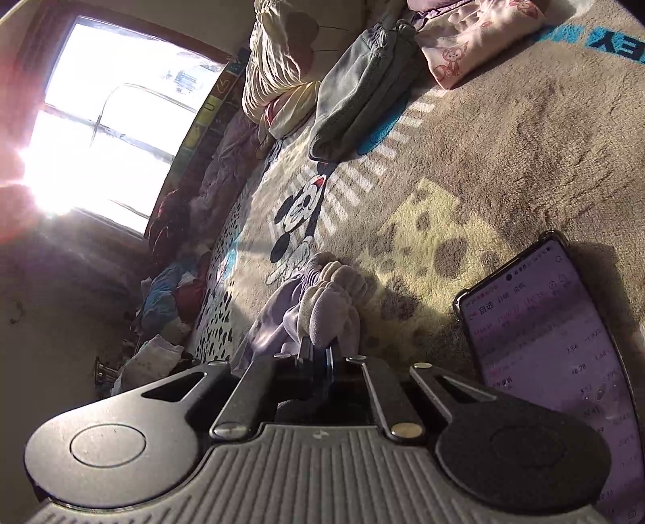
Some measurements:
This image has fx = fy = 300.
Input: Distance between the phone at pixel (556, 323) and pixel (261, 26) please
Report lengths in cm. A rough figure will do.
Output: 95 centimeters.
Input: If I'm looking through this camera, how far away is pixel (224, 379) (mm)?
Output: 79 millimeters.
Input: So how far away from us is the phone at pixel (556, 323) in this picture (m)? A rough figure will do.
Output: 0.11 meters.
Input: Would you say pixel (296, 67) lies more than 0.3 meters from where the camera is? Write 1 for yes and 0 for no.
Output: 1
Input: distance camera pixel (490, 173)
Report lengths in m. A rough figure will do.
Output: 0.18 meters.
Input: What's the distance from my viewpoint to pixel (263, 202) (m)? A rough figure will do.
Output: 0.74 meters.
